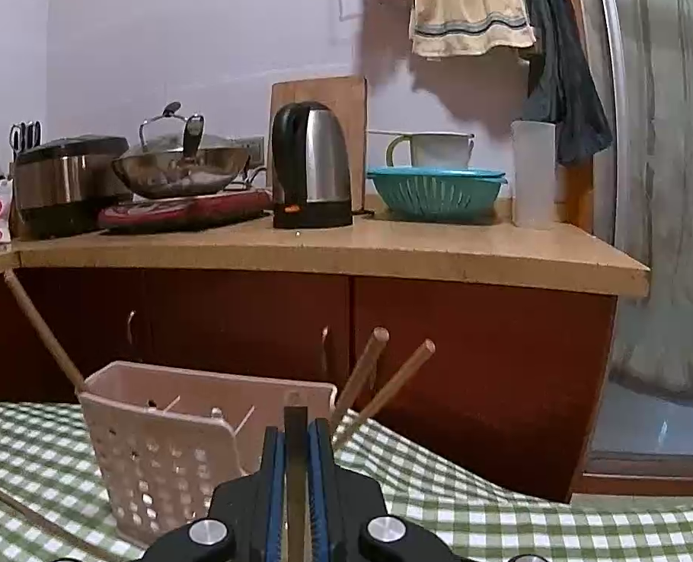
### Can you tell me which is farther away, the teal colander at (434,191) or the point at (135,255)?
teal colander at (434,191)

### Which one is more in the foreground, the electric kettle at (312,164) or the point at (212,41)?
electric kettle at (312,164)

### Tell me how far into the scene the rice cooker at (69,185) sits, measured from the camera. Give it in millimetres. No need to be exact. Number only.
927

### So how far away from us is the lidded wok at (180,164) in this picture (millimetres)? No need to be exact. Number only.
879

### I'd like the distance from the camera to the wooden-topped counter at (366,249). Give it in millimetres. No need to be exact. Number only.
619

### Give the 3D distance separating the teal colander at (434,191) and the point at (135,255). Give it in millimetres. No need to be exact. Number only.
551

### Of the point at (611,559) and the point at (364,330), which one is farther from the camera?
point at (364,330)

